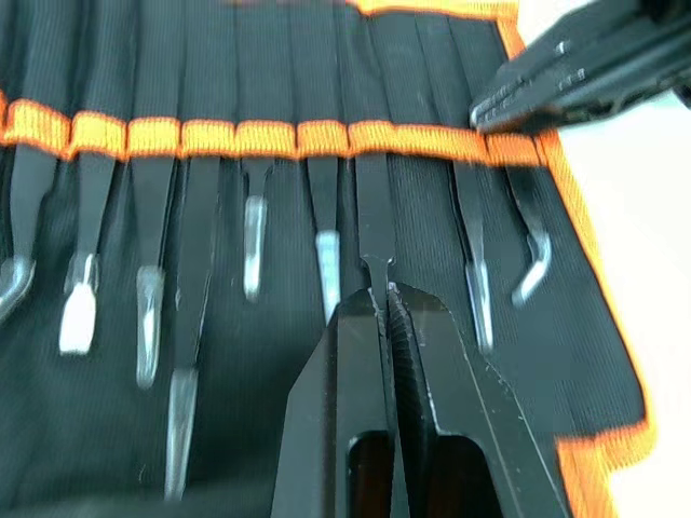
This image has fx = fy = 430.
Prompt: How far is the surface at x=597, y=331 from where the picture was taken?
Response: 0.117 m

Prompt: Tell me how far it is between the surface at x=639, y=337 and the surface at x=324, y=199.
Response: 0.100 m

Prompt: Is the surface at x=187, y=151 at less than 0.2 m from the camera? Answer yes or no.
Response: yes

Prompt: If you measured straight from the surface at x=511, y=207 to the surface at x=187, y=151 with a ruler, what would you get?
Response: 0.097 m

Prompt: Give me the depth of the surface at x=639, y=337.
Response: 0.123 m

